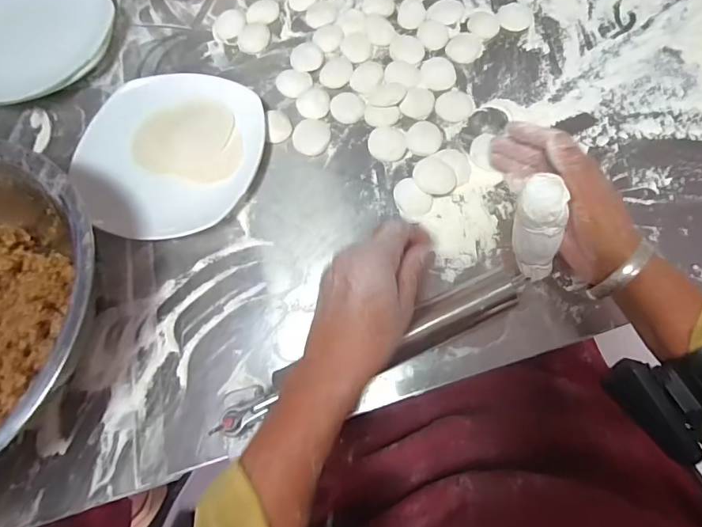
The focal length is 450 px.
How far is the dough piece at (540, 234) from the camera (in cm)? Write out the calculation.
Endpoints: (546, 173), (533, 281)
True size ≈ 8.0 cm
Size in pixels = √((546 − 533)² + (281 − 173)²) = 109 px
Depth = focal length × true size ÷ size in pixels = 450 × 8.0 ÷ 109 = 33.0 cm
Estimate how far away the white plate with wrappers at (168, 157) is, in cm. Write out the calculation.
Endpoints: (72, 157), (262, 157)
True size ≈ 18.7 cm
Size in pixels = 262 − 72 = 190 px
Depth = focal length × true size ÷ size in pixels = 450 × 18.7 ÷ 190 = 44.3 cm
